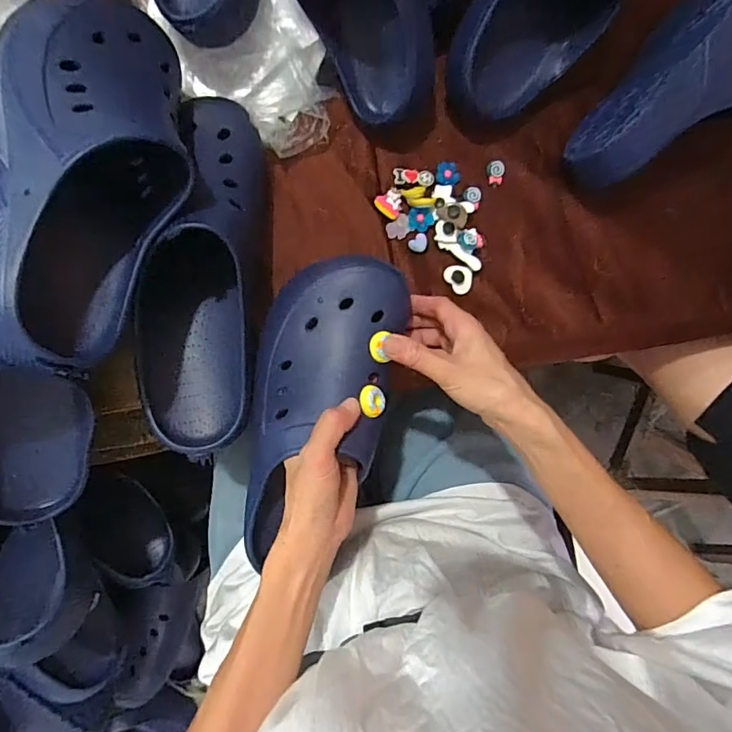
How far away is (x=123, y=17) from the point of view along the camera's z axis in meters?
0.37

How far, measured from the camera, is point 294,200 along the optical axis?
1.594ft

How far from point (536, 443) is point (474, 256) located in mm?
197

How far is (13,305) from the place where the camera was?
28.9 centimetres

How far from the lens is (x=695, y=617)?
0.34 meters

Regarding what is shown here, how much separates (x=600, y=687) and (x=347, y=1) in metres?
0.54

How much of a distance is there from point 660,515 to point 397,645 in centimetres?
114.5

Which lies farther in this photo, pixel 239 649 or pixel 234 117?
pixel 234 117

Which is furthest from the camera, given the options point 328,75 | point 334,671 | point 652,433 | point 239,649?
point 652,433

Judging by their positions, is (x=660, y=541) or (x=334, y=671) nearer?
(x=334, y=671)

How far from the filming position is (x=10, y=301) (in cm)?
28.9

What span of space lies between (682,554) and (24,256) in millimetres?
482

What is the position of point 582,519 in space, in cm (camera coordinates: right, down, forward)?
(16.6, 11.7, 38.1)

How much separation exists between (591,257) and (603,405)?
29.50 inches

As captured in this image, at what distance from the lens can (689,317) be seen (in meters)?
0.51

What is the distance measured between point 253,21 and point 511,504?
54.2 centimetres

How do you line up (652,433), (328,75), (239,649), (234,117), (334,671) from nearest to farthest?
1. (334,671)
2. (239,649)
3. (234,117)
4. (328,75)
5. (652,433)

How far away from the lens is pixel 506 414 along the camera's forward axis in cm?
36.9

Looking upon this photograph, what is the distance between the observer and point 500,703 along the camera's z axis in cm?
24.4

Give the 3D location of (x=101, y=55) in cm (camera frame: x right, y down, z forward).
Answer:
(-18.1, -21.2, 34.1)

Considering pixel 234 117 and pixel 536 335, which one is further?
pixel 536 335

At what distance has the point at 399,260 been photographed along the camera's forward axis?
484mm

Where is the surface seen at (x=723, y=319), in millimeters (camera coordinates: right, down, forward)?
(366, -48, 509)
